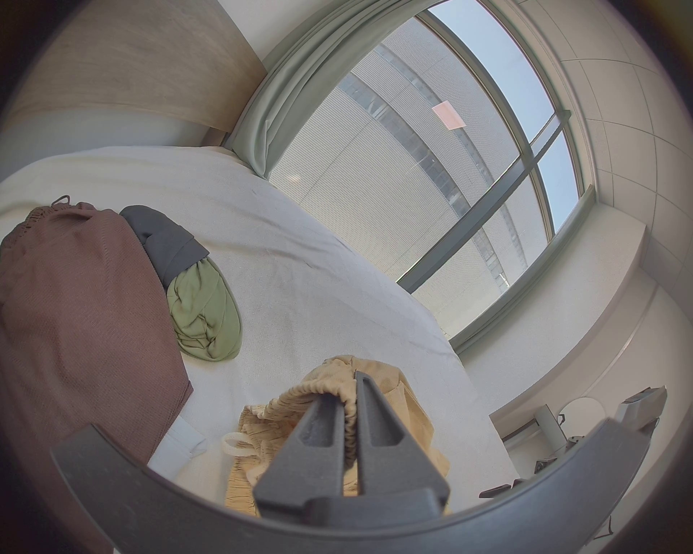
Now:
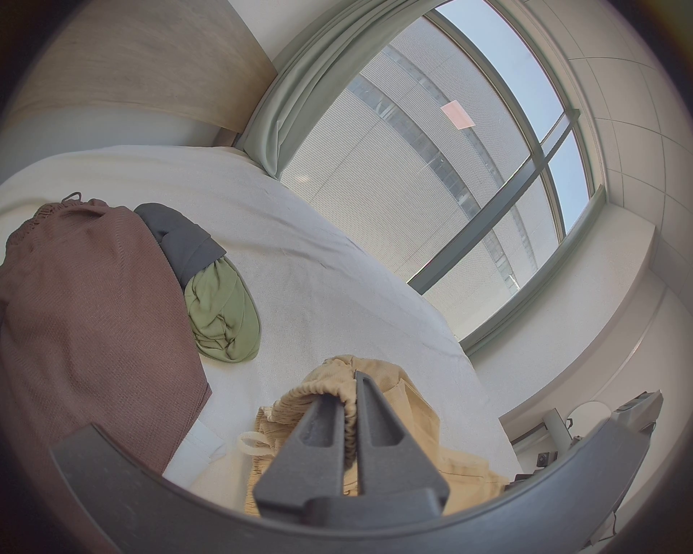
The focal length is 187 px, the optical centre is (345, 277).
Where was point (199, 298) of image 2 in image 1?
[181, 298]
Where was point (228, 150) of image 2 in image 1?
[216, 149]
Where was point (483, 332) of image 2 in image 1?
[473, 330]
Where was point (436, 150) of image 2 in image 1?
[427, 150]
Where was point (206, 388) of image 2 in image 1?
[188, 386]
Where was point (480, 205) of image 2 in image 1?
[470, 204]
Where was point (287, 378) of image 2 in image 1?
[268, 376]
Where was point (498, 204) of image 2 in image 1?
[487, 204]
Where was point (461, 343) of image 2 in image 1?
[451, 341]
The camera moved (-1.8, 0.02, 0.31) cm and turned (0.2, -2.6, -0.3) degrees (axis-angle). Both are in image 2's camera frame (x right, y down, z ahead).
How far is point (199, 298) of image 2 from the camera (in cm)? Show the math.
In image 1: (181, 298)
Lens distortion: too large to triangulate
Depth ≈ 18.4 cm
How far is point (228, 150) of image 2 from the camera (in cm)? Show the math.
In image 1: (216, 149)
Lens distortion: too large to triangulate
Depth ≈ 68.1 cm
